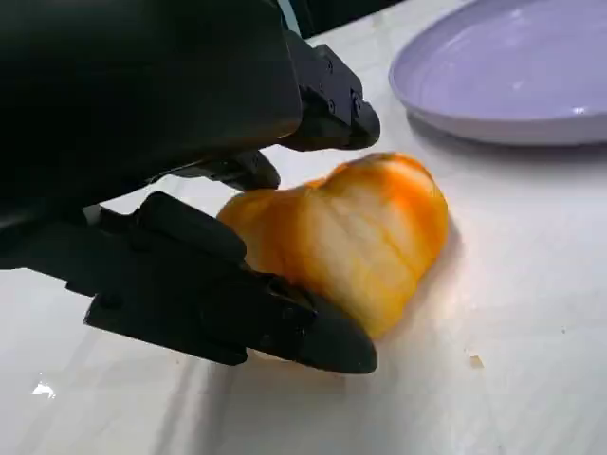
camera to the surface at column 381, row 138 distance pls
234 millimeters
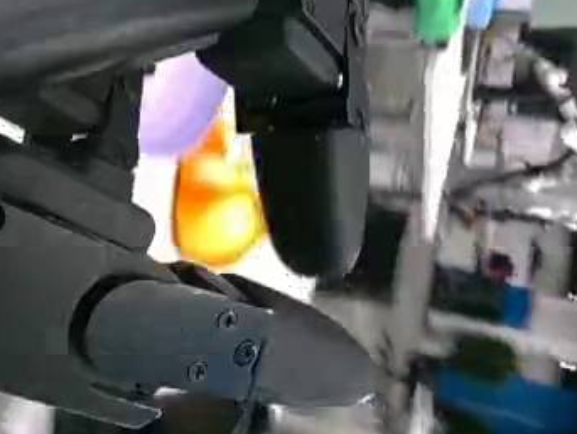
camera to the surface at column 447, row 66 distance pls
1377 millimeters
